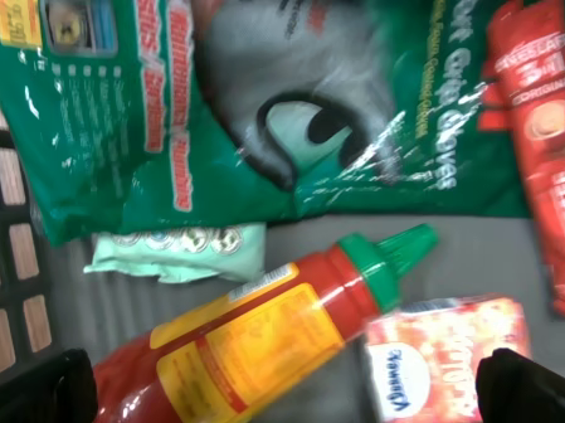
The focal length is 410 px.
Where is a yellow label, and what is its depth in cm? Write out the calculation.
Location: (232, 370)
Edge pixels: (175, 409), (330, 318)
Size in the image = √((330 − 175)² + (409 − 318)²) = 180 px
Physical size ≈ 7.2 cm
Distance from the camera = focal length × physical size / size in the image = 410 × 7.2 / 180 = 16.4 cm
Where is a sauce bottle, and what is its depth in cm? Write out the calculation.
Location: (193, 378)
Edge pixels: (230, 294), (285, 391)
Size in the image = √((285 − 230)² + (391 − 294)²) = 112 px
Physical size ≈ 4.7 cm
Distance from the camera = focal length × physical size / size in the image = 410 × 4.7 / 112 = 17.2 cm
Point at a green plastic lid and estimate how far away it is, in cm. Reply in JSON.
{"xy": [385, 258], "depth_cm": 18.0}
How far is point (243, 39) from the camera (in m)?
0.15
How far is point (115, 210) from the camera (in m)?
0.17
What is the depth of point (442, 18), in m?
0.18
